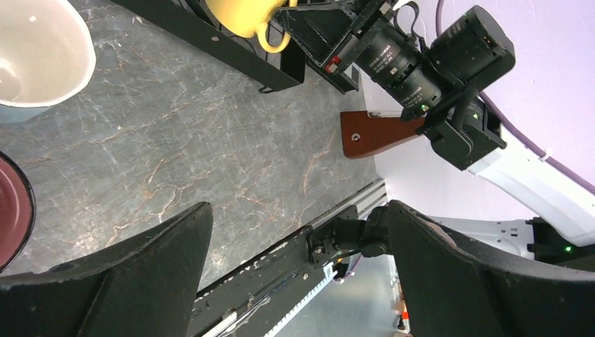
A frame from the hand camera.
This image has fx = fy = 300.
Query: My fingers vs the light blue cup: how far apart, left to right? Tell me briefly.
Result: 7.1 inches left, roughly.
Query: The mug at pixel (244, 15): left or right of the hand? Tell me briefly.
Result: Left, I think.
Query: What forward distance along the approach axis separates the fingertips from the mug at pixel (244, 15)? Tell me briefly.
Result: Something like 10.6 inches.
